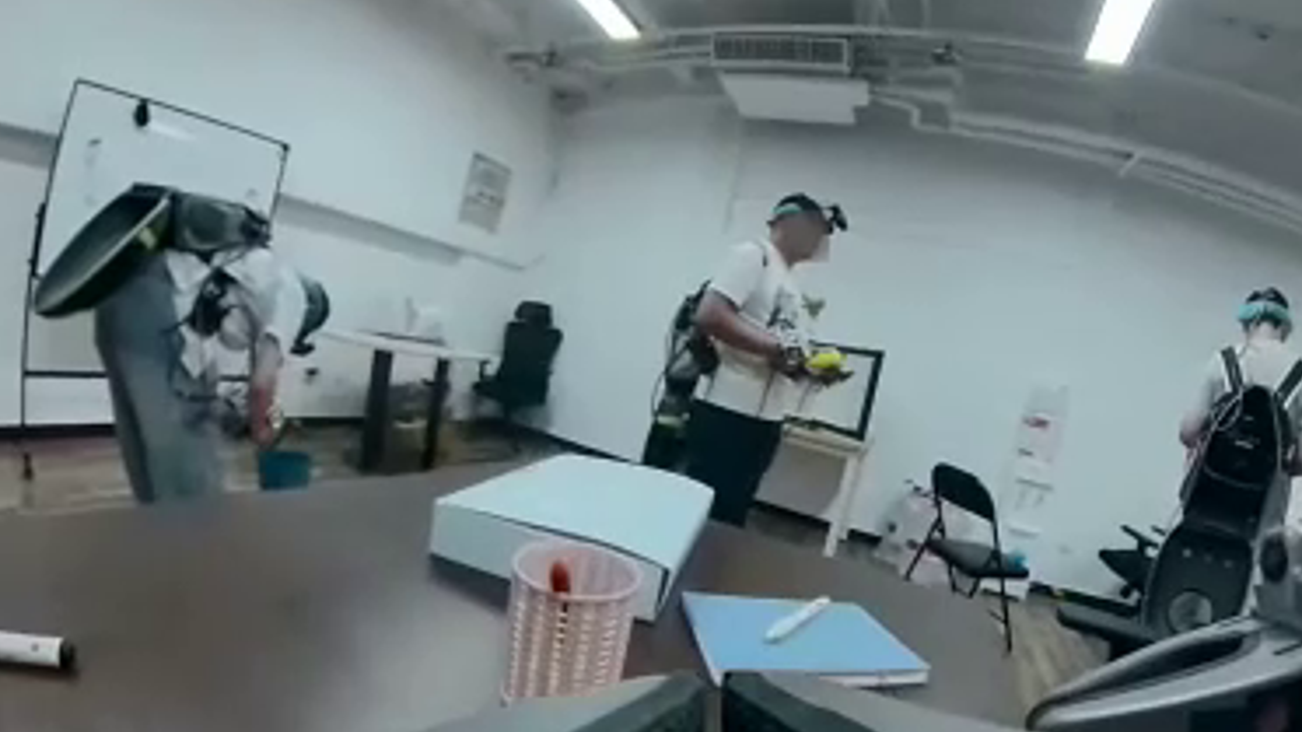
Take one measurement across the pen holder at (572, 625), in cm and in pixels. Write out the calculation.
True size ≈ 7.9 cm
Edge pixels: (507, 616), (633, 625)
Size in pixels = √((633 − 507)² + (625 − 616)²) = 126 px
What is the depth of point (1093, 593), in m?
2.860
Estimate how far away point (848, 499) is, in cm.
269.9
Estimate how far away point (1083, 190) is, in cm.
292.2
